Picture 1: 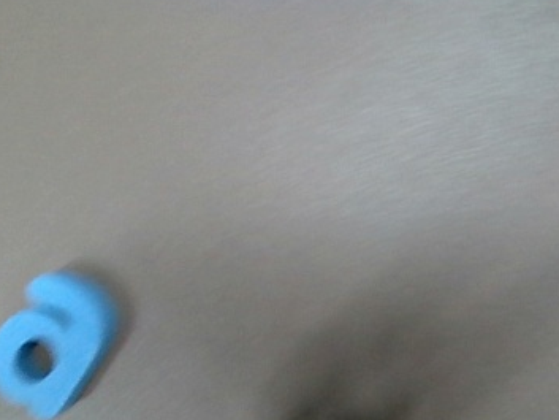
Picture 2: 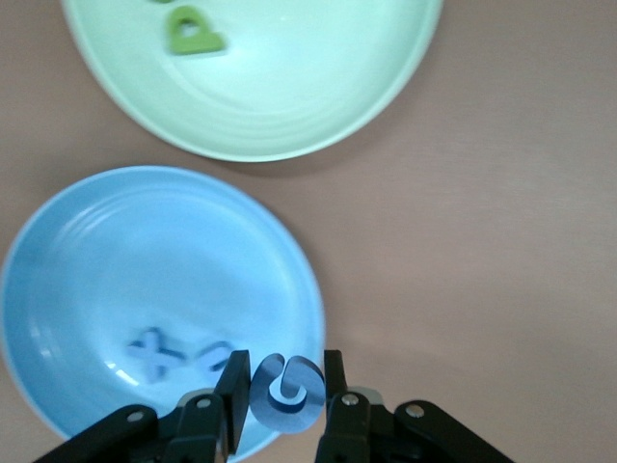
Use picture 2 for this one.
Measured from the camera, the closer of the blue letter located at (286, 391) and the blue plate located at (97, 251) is the blue letter.
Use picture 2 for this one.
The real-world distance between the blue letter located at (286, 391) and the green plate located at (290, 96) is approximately 168 mm.
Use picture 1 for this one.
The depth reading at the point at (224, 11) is 155 mm.
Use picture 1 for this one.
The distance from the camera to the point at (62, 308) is 156 mm.
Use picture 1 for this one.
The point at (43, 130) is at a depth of 162 mm.
